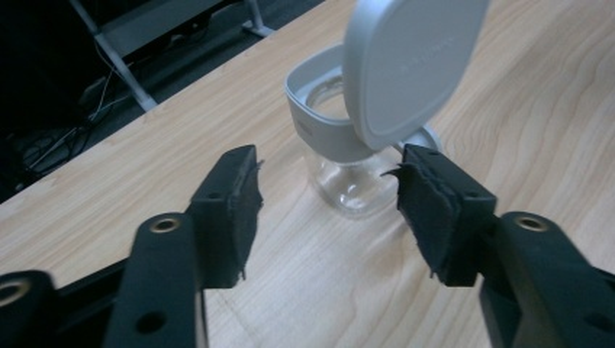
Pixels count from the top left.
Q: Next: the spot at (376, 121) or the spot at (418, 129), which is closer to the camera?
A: spot at (376, 121)
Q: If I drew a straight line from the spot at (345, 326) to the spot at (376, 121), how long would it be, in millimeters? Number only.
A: 137
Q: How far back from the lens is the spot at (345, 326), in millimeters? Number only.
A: 206
